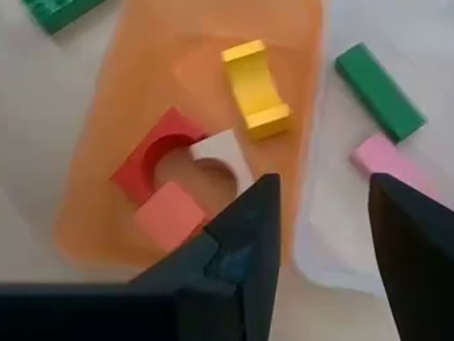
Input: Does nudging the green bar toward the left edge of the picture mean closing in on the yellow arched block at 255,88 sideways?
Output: yes
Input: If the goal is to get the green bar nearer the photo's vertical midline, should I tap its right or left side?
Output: right
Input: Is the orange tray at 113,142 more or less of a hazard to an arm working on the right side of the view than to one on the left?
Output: less
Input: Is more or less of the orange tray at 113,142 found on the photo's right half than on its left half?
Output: less
